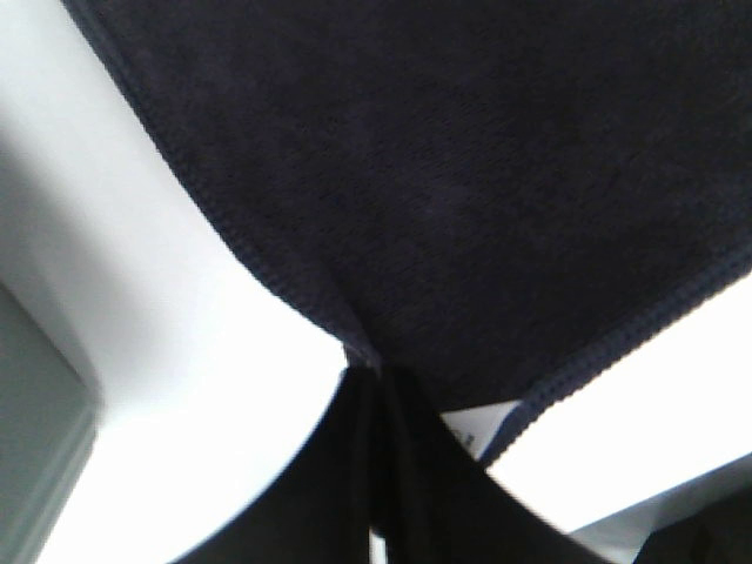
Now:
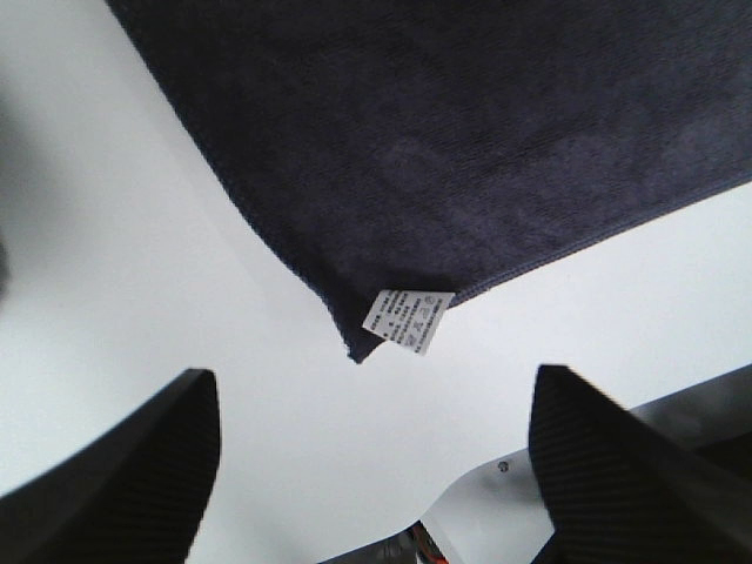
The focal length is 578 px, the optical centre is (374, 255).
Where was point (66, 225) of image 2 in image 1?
[161, 357]
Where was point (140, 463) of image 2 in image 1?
on the gripper
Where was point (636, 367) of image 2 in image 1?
[702, 439]
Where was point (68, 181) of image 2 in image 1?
[163, 320]
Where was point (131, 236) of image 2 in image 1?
[218, 362]
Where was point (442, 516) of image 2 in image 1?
out of view
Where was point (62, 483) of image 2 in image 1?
on the gripper
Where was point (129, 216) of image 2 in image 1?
[217, 345]
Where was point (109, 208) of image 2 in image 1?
[199, 340]
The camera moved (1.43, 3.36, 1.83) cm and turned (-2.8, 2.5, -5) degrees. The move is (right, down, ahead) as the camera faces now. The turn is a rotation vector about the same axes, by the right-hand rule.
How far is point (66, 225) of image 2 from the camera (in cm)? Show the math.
Match in image 1: (161, 357)
Lens distortion: small
Corrected for the turn = (161, 357) rotated by (2.8, -2.5, 5) degrees = (126, 309)
Shift in y = 309 − 225 = 84 px
Pixels from centre = 309 − 255 = 54 px
Depth = (focal length × move down − pixels from centre × move ahead) ÷ shift = (578 × 3.36 − 54 × 1.83) ÷ 84 = (1942.08 − 98.82) ÷ 84 = 1843.26 ÷ 84 = 21.9 cm
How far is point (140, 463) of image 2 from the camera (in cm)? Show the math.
Match in image 1: it moves with the camera, so can't triangulate
Depth ≈ 8.3 cm
